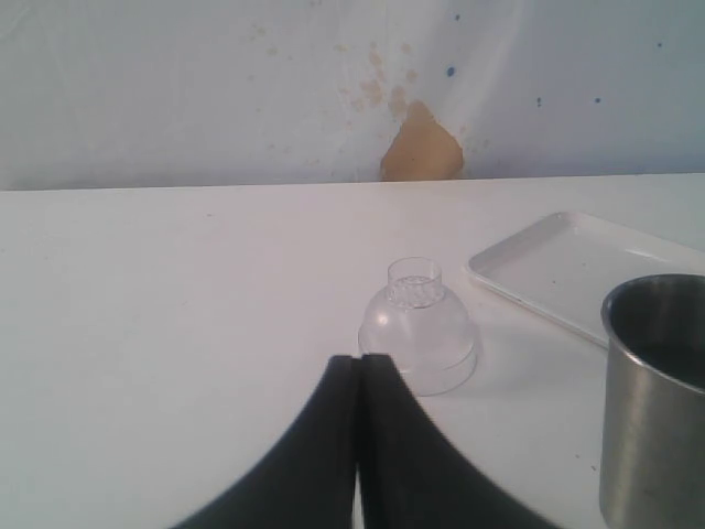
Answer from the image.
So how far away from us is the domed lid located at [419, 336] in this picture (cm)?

37.5cm.

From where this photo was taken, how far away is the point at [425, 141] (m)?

0.746m.

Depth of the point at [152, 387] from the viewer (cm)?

40.9cm.

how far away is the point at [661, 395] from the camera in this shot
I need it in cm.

21.6cm.

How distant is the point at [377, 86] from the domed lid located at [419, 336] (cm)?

43.1cm.

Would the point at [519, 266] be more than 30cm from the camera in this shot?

Yes.

